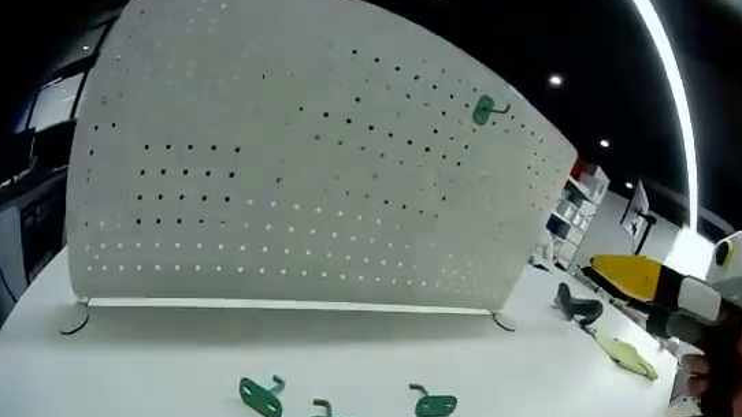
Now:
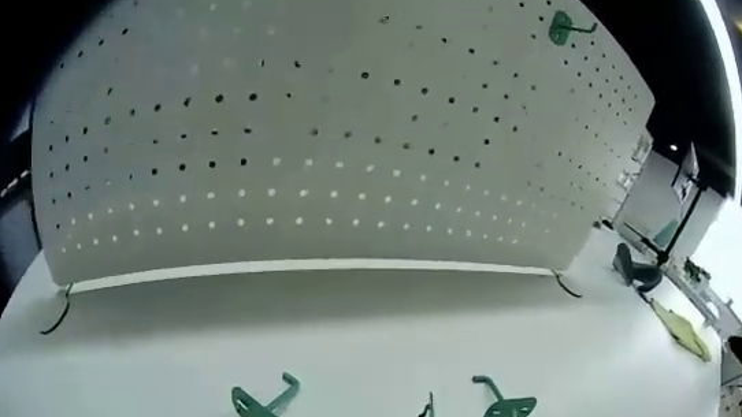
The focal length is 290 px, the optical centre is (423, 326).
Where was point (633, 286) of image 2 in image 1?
[574, 320]
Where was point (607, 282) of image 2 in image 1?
[545, 318]
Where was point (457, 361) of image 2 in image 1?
[399, 374]
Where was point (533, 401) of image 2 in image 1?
[454, 399]
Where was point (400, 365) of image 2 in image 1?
[356, 375]
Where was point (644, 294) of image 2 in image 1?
[585, 327]
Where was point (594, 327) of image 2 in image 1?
[524, 353]
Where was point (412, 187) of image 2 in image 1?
[366, 247]
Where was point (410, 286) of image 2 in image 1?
[364, 322]
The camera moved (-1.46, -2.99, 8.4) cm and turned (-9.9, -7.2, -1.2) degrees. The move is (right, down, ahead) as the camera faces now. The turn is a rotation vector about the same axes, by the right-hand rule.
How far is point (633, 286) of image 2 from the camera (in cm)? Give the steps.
Same point in image 1: (574, 320)
Lens distortion: too large to triangulate
Estimated depth ≈ 64.9 cm
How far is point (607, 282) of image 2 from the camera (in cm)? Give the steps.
Same point in image 1: (545, 318)
Lens distortion: too large to triangulate
Estimated depth ≈ 55.7 cm
